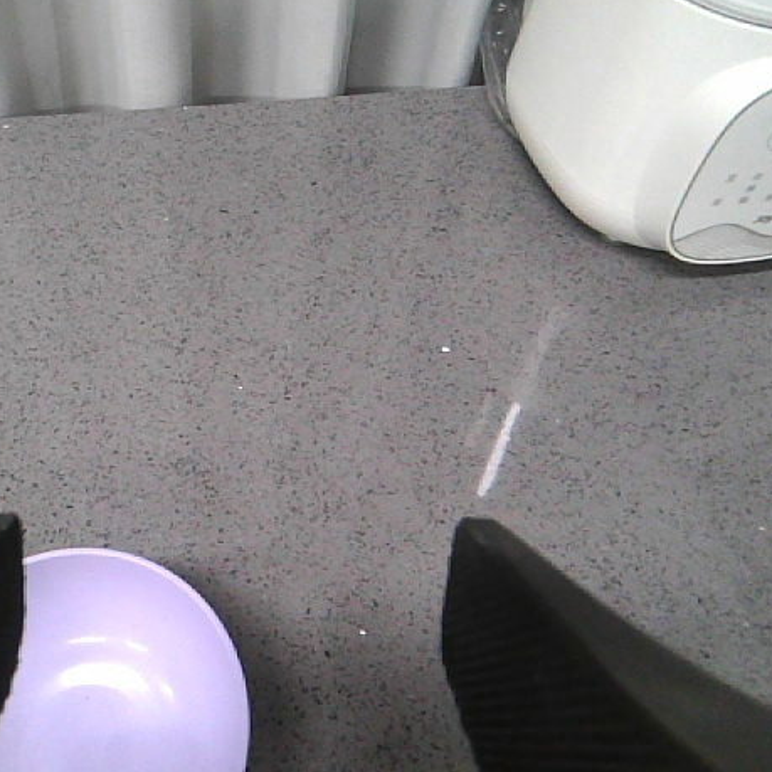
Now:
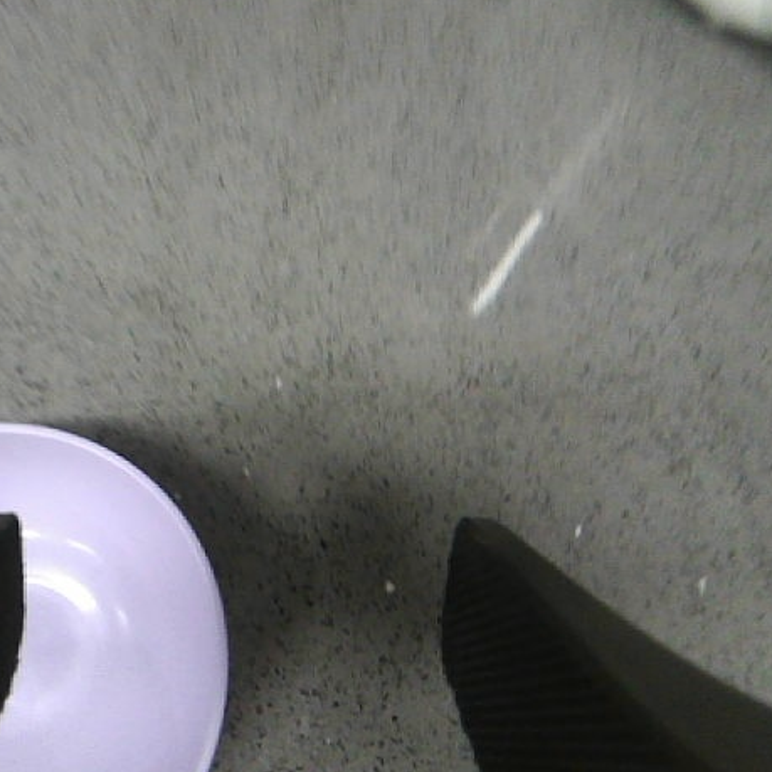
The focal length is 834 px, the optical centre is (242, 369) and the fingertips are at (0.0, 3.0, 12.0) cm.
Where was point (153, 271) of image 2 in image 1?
[188, 445]
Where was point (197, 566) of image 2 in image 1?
[224, 645]
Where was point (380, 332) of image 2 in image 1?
[364, 485]
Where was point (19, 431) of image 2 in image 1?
[93, 551]
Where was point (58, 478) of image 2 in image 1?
[120, 590]
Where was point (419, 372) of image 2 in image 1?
[397, 515]
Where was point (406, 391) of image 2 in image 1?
[387, 529]
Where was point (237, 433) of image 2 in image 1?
[256, 566]
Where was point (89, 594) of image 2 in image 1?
[143, 685]
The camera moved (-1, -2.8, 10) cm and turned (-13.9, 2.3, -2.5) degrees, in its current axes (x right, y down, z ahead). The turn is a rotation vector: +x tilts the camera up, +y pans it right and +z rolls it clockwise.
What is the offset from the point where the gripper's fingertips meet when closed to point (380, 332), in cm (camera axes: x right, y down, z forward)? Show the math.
Match in image 1: (364, 485)
Lens distortion: small
Without the rotation = (364, 485) rotated by (13.9, -2.3, 2.5) degrees = (329, 286)
Parallax in x = 329 - 380 = -51 px
Pixels from centre = 329 - 242 = 87 px
Depth = (focal length · move right - pixels from centre · move ahead) / parallax = (834 · (-1) - 87 · 10) / (-51) = (-834 - 870) / (-51) = -1704 / (-51) = 33.4 cm
Right of the camera = (x - centre x) · depth / focal length = (380 - 242) · 33.4 / 834 = 5.5 cm
Down from the camera = (y - centre y) · depth / focal length = (332 - 369) · 33.4 / 834 = -1.5 cm
From the fingertips = (right, down, depth) - fingertips = (5.5, -1.5, 33.4) - (0.0, 3.0, 12.0) = (5.5, -4.5, 21.4) cm
Is that point where the fingertips would close? no
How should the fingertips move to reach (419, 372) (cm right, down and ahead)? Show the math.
Match in image 1: (397, 515)
Lens distortion: small
Without the rotation = (397, 515) rotated by (13.9, -2.3, 2.5) degrees = (359, 317)
Parallax in x = 359 - 419 = -60 px
Pixels from centre = 359 - 242 = 117 px
Depth = (focal length · move right - pixels from centre · move ahead) / parallax = (834 · (-1) - 117 · 10) / (-60) = (-834 - 1170) / (-60) = -2004 / (-60) = 33.4 cm
Right of the camera = (x - centre x) · depth / focal length = (419 - 242) · 33.4 / 834 = 7.1 cm
Down from the camera = (y - centre y) · depth / focal length = (372 - 369) · 33.4 / 834 = 0.1 cm
From the fingertips = (right, down, depth) - fingertips = (7.1, 0.1, 33.4) - (0.0, 3.0, 12.0) = (7.1, -2.9, 21.4) cm
Is that point where the fingertips would close? no
